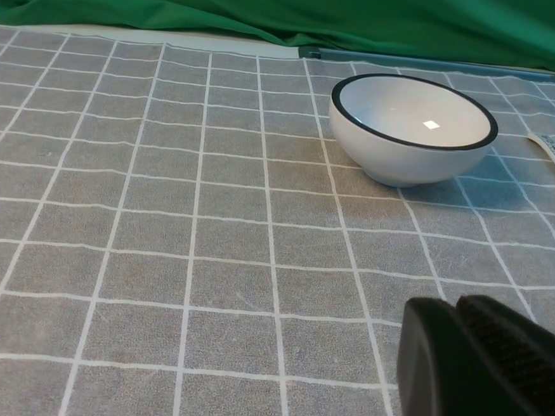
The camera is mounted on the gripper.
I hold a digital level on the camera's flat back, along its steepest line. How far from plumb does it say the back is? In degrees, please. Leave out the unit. 36
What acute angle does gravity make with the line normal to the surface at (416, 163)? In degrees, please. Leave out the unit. 67
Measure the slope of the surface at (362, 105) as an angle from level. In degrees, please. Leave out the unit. 52
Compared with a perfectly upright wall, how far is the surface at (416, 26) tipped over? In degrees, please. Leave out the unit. 1
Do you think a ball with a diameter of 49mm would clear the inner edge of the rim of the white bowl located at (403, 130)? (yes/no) yes
